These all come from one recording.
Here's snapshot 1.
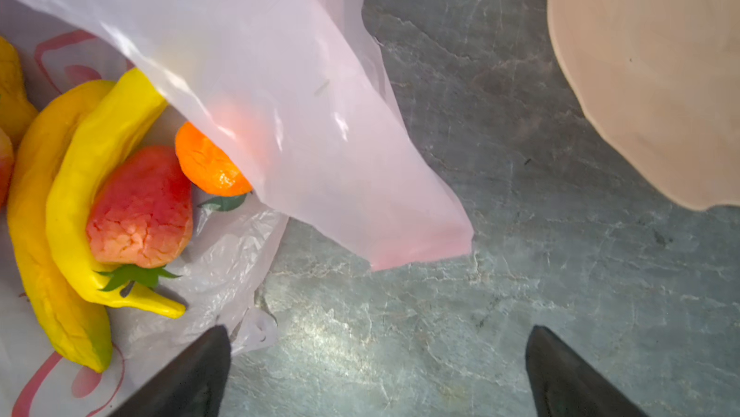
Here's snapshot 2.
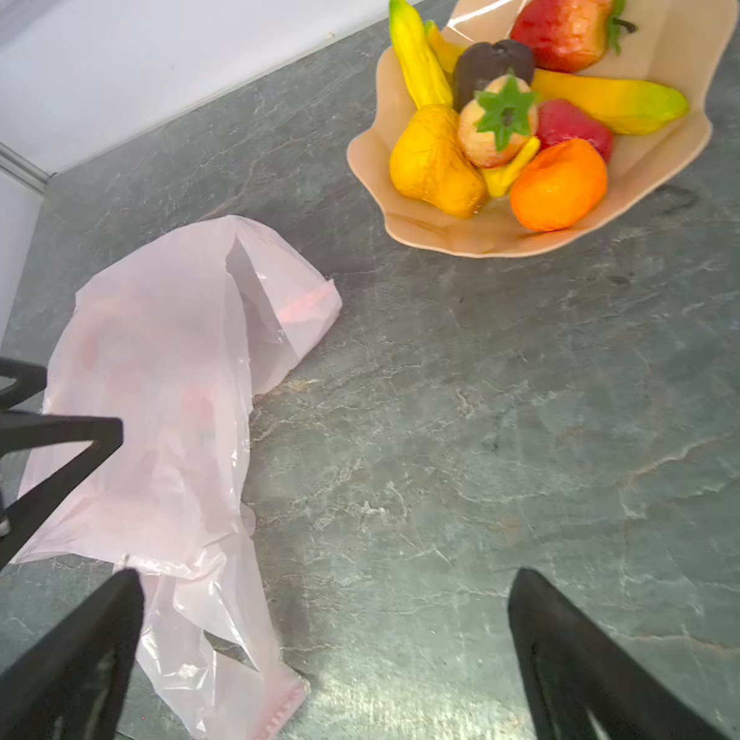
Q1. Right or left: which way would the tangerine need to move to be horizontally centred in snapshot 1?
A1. right

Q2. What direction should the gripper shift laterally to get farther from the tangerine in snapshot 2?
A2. left

